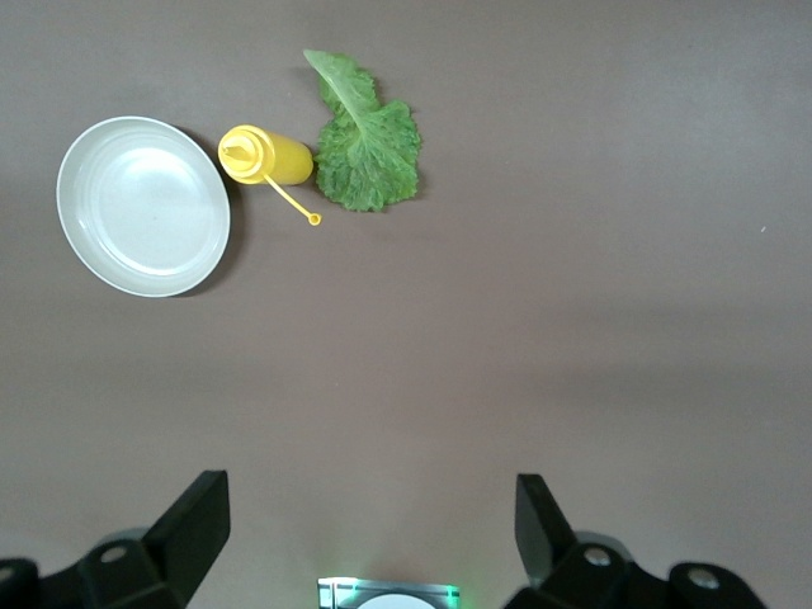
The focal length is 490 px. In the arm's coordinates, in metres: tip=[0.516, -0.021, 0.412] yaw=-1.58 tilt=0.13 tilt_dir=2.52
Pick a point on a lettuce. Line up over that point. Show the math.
Lettuce: pixel (369, 138)
Where the gripper would land: (422, 280)
Offset right in the image: about -0.053 m
Offset up in the image: about 0.154 m
Image right, in the arm's axes = (cos(yaw), sin(yaw)) = (cos(-1.58), sin(-1.58)) = (-0.009, -1.000)
Image up, in the arm's axes = (-sin(yaw), cos(yaw)) = (1.000, -0.009)
Move = offset right * image right + offset up * image up = -0.053 * (-0.009, -1.000) + 0.154 * (1.000, -0.009) = (0.154, 0.052) m
Goal = tip + move = (0.516, -0.021) + (0.154, 0.052) = (0.670, 0.031) m
Distance to move = sqrt(0.154^2 + 0.052^2) = 0.163 m
Lined up before moving (within 0.02 m)? 0.163 >= 0.02, so no
